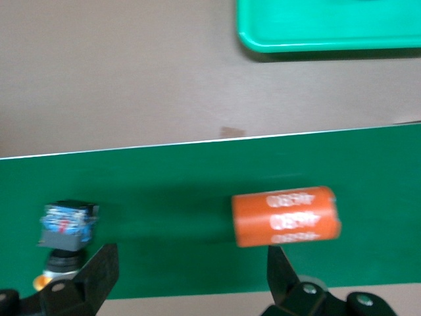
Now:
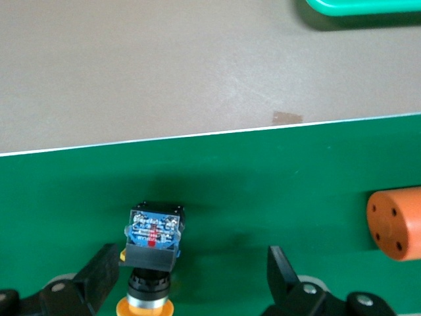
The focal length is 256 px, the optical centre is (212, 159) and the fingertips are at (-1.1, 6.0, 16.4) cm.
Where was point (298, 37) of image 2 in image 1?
[241, 67]
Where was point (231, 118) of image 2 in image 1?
[187, 132]
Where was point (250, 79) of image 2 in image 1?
[202, 100]
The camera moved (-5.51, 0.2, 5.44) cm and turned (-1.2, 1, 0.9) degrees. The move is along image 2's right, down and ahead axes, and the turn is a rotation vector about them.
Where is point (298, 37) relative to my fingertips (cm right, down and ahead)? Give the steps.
Match in image 1: (241, 67)
Lens distortion: small
With the camera's turn undone = (241, 67) rotated by (1.2, -1, -0.9) degrees = (235, 61)
Parallax in x = 235 - 298 = -63 px
Pixels from centre = 235 - 212 = 23 px
Depth = (focal length * move right - pixels from centre * move ahead) / parallax = (256 * (-5.51) - 23 * 5.44) / (-63) = (-1410.56 - 125.12) / (-63) = -1535.68 / (-63) = 24.4 cm
Right of the camera: about 8.4 cm
Down from the camera: about -11.8 cm
From the fingertips = (right, down, depth) - fingertips = (8.4, -11.8, 24.4) - (-1.1, 6.0, 16.4) = (9.5, -17.8, 8.0) cm
Is that point where the fingertips would close? no
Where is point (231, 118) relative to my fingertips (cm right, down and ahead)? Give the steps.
Match in image 1: (187, 132)
Lens distortion: small
With the camera's turn undone = (187, 132) rotated by (1.2, -1, -0.9) degrees = (182, 127)
Parallax in x = 182 - 231 = -49 px
Pixels from centre = 182 - 212 = -30 px
Depth = (focal length * move right - pixels from centre * move ahead) / parallax = (256 * (-5.51) - (-30) * 5.44) / (-49) = (-1410.56 - (-163.2)) / (-49) = -1247.36 / (-49) = 25.5 cm
Right of the camera = (x - centre x) * depth / focal length = (231 - 212) * 25.5 / 256 = 1.9 cm
Down from the camera = (y - centre y) * depth / focal length = (118 - 159) * 25.5 / 256 = -4.1 cm
From the fingertips = (right, down, depth) - fingertips = (1.9, -4.1, 25.5) - (-1.1, 6.0, 16.4) = (3.0, -10.1, 9.1) cm
Is that point where the fingertips would close? no
